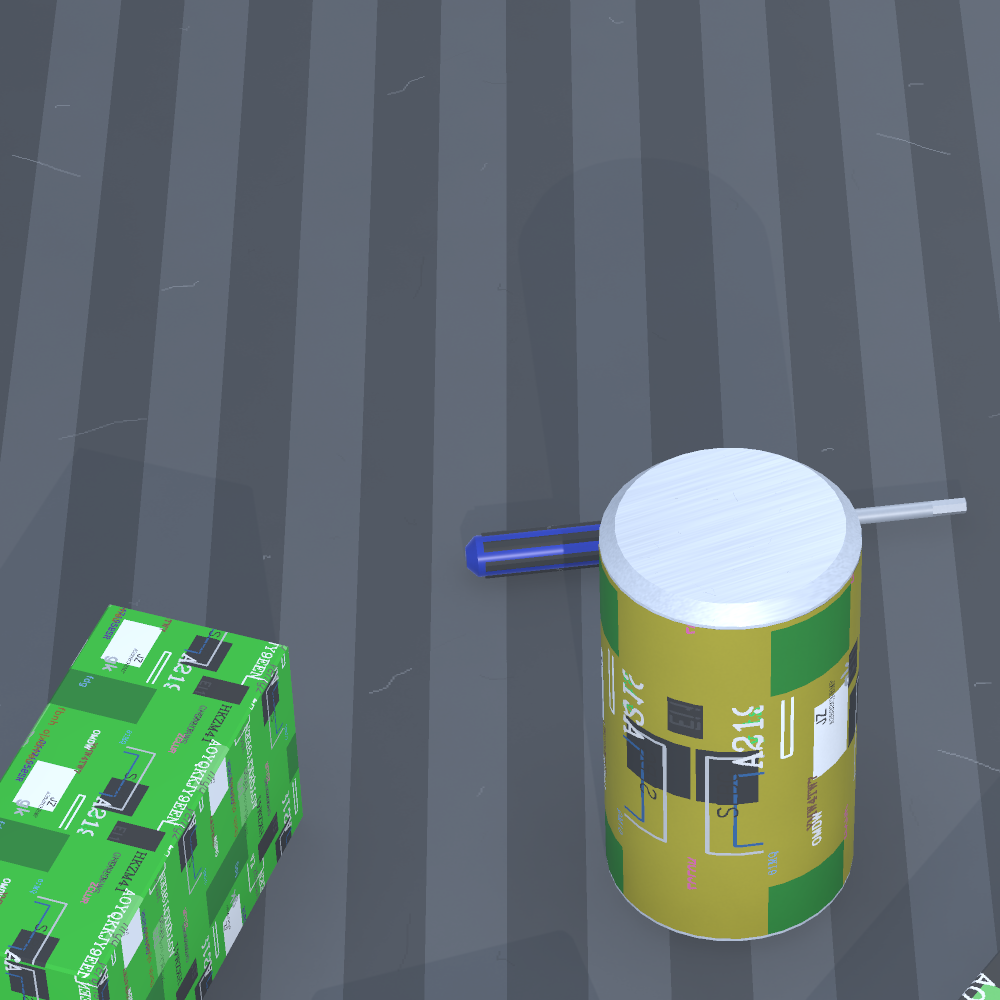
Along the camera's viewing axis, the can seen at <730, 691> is 114 centimetres out.
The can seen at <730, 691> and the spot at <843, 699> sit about 4 centimetres from each other.
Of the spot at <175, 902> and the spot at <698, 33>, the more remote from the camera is the spot at <698, 33>.
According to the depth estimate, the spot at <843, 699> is 116 centimetres from the camera.
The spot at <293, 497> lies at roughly 134 centimetres from the camera.
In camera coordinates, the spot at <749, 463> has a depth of 116 centimetres.
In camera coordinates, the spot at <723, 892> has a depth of 118 centimetres.
